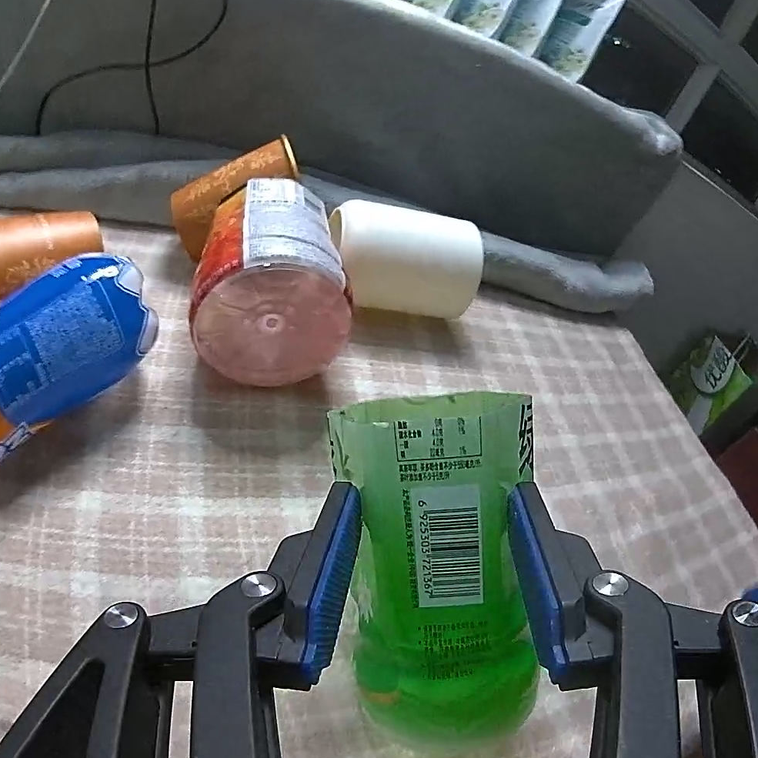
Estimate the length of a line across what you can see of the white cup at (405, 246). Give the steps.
Real size ≈ 6.9 cm
Edge pixels: (397, 311), (411, 208)
Size in pixels = √((411 - 397)² + (311 - 208)²) = 104 px
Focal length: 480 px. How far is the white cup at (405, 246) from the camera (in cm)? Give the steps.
Distance from the camera = focal length × real size / size in pixels = 480 × 6.9 / 104 = 31.8 cm
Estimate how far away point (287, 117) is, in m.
0.313
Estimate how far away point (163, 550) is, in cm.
16.1
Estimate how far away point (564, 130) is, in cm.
37.6
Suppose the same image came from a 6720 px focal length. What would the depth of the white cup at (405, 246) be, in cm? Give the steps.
Distance from the camera = focal length × real size / size in pixels = 6720 × 6.9 / 104 = 445.8 cm
